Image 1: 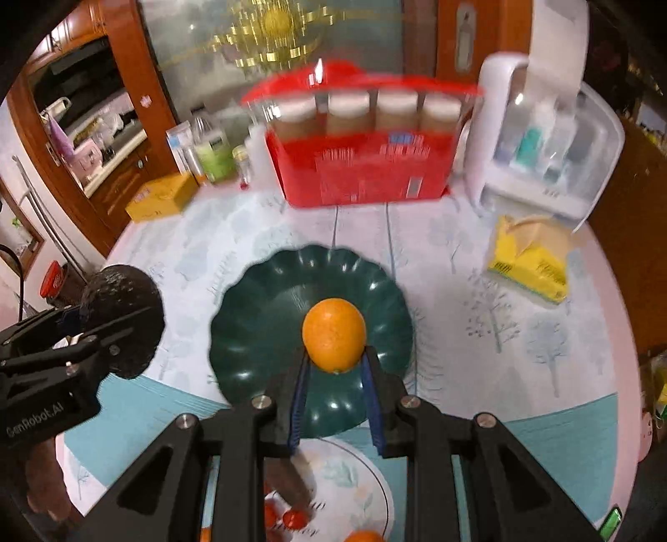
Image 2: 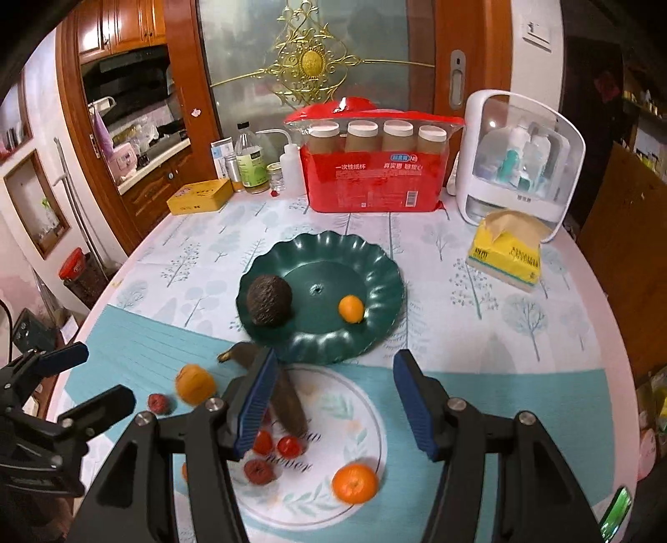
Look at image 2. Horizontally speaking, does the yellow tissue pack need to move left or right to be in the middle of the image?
left
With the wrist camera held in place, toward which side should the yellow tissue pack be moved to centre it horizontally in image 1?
left
